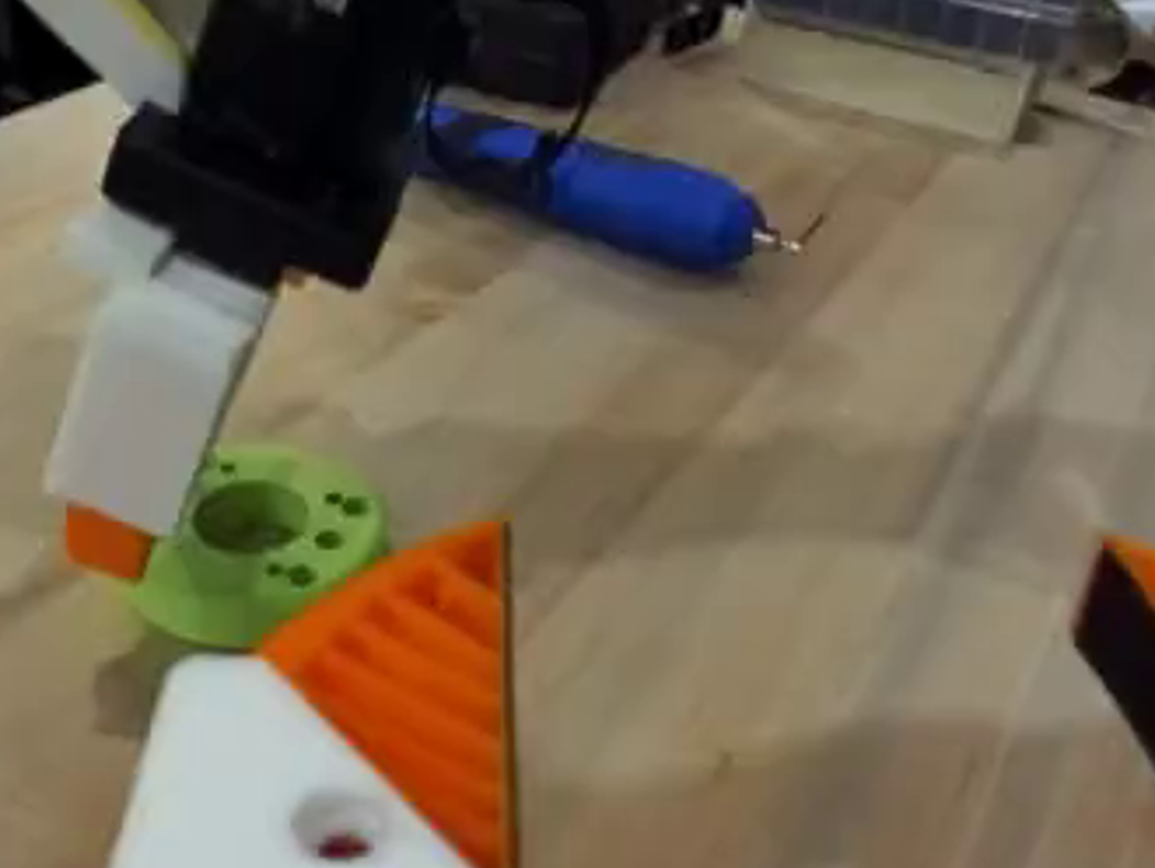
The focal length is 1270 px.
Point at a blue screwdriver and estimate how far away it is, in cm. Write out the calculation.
Location: (659, 208)
Opposite edges: (595, 236), (624, 150)
Span in pixels = √((624 - 595)² + (236 - 150)²) = 91 px
Physical span ≈ 4.3 cm
Depth = focal length · physical span / span in pixels = 1270 · 4.3 / 91 = 60.0 cm
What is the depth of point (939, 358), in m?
0.581
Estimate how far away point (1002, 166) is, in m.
0.770
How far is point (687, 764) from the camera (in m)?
0.377
